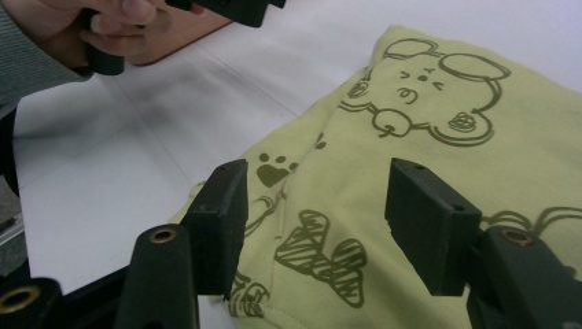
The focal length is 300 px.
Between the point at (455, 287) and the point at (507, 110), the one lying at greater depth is the point at (507, 110).
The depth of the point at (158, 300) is 5.0 cm.
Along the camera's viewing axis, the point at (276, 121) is 23.0 cm out.
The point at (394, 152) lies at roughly 16.3 cm from the camera.
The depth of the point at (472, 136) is 15.3 cm.
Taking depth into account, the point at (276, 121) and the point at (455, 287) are 17.9 cm apart.
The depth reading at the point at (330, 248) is 12.9 cm.
